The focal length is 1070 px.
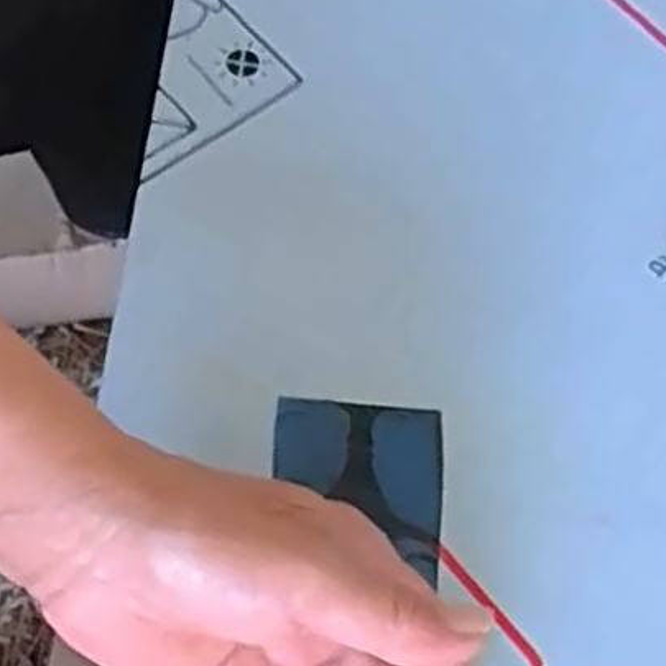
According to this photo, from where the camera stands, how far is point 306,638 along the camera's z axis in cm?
30.8

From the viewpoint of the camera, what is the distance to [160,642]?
0.953ft

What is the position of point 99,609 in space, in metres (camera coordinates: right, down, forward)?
(-0.063, 0.074, 0.277)

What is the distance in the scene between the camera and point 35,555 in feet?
0.892

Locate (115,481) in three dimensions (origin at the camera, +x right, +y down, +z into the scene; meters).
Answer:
(-0.056, 0.038, 0.267)

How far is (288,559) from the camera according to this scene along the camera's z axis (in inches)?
10.42

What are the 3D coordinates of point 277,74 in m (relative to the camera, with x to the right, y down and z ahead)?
(-0.024, -0.108, 0.451)

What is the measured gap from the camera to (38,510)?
26.7 centimetres

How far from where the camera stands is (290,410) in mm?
383

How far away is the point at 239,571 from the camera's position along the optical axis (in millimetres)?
262

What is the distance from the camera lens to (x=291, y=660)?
311mm

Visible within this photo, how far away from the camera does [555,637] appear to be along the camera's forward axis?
0.359 m
